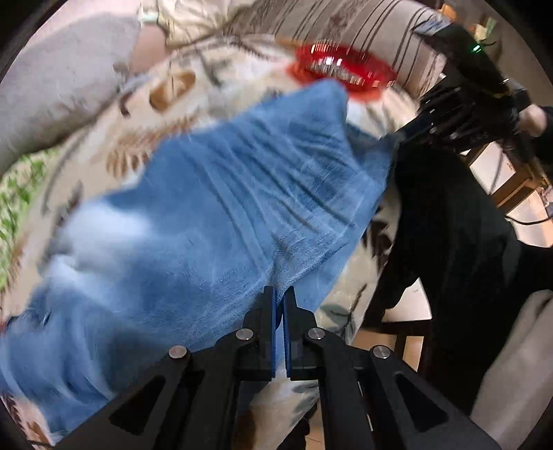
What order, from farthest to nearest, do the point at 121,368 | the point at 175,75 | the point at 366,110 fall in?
the point at 175,75
the point at 366,110
the point at 121,368

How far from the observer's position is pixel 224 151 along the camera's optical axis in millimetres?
170

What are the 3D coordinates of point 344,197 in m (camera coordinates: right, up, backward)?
(0.055, 0.031, -0.159)

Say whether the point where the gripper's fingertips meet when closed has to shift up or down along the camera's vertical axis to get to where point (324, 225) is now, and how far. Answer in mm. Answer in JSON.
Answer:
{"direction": "up", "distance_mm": 43}

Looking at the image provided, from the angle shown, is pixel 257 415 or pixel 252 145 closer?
pixel 257 415

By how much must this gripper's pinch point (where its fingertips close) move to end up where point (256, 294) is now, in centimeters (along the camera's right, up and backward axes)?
(-1.2, -0.2, -0.3)

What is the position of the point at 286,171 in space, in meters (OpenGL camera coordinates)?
(0.009, 0.053, -0.167)

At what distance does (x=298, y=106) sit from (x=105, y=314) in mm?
258

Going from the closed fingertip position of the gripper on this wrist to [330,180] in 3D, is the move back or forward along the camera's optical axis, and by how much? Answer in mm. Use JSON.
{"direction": "forward", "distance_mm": 34}

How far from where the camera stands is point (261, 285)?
0.14 metres

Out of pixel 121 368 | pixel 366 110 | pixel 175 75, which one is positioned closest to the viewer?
pixel 121 368

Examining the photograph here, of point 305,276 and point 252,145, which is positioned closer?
point 305,276

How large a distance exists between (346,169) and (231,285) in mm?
131

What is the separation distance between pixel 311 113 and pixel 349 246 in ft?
0.43

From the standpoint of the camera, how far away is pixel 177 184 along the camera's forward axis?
160 mm

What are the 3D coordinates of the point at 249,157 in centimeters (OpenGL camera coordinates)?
(-2.2, 6.7, -17.0)

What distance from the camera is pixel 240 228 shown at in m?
0.15

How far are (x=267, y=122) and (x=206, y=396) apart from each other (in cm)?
20.3

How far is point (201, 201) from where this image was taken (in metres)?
0.16

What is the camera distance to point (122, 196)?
0.515 feet

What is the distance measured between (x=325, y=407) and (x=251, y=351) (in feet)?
0.12

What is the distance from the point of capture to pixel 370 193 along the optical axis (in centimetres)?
16.5

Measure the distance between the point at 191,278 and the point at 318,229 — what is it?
0.314 feet

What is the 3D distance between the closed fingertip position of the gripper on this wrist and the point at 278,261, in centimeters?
2.1

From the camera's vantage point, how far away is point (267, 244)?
14.5 cm

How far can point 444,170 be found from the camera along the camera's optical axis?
0.534 feet

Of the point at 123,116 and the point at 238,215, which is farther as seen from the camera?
the point at 123,116
